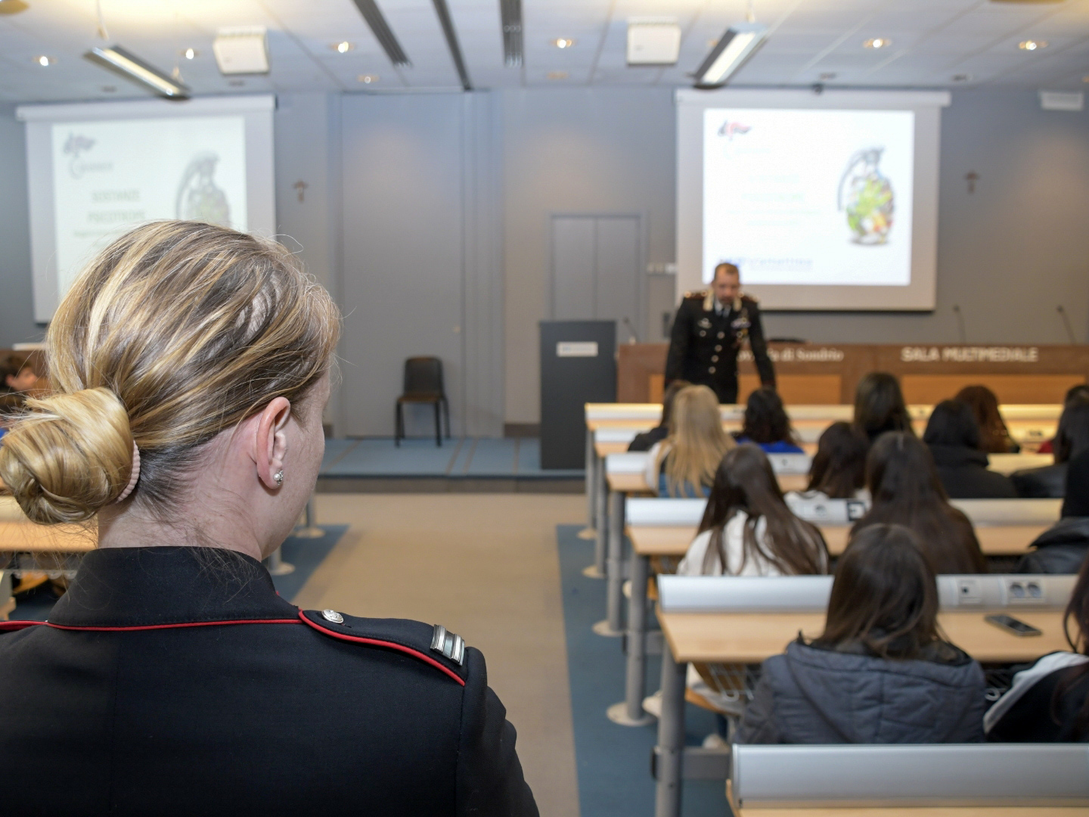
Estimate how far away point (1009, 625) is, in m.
1.79
